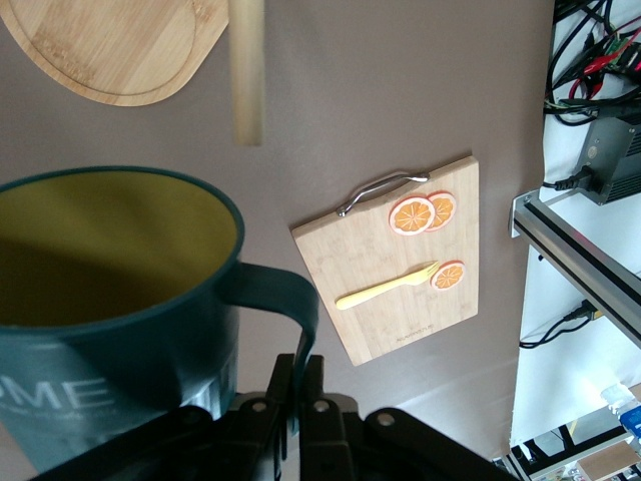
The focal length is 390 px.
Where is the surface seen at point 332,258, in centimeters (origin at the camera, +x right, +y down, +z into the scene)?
(1.1, 1.7, 49.4)

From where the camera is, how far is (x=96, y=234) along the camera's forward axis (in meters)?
0.143

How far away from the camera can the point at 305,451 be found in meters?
0.090

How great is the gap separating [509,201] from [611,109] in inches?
6.05

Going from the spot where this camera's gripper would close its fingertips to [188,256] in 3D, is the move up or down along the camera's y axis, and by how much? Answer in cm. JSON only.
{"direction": "up", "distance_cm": 5.8}

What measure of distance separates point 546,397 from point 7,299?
1343 millimetres

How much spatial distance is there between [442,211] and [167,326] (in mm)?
440

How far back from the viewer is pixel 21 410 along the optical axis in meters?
0.096

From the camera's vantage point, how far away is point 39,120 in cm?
31.7

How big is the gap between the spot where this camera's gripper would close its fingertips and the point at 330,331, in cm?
46.2

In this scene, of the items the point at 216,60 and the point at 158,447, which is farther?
the point at 216,60

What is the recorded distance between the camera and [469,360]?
0.829 m

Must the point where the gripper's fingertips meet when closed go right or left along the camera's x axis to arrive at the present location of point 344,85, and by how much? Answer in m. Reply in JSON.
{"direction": "right", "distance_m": 0.030}

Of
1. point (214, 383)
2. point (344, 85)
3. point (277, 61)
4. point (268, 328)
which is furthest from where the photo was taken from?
point (268, 328)

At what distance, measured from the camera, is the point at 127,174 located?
0.135m

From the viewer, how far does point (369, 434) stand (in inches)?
4.26

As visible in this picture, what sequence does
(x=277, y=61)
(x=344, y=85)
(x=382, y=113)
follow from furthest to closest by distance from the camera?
1. (x=382, y=113)
2. (x=344, y=85)
3. (x=277, y=61)

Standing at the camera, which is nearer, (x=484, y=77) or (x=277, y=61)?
(x=277, y=61)

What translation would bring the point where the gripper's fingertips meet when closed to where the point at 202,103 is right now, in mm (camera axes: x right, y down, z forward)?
(-98, -188, 182)

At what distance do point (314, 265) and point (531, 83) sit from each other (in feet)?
1.063

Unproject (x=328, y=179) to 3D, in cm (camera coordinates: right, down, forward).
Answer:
(0.5, -7.3, 43.5)

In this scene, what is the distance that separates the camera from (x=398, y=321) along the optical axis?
2.055 ft

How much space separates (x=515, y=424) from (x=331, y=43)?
1.300 metres

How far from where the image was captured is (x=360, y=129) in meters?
0.407

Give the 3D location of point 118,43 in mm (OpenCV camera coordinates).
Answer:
(-156, -153, 293)

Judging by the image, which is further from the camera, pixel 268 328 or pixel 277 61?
pixel 268 328

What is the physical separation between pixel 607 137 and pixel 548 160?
6.9cm
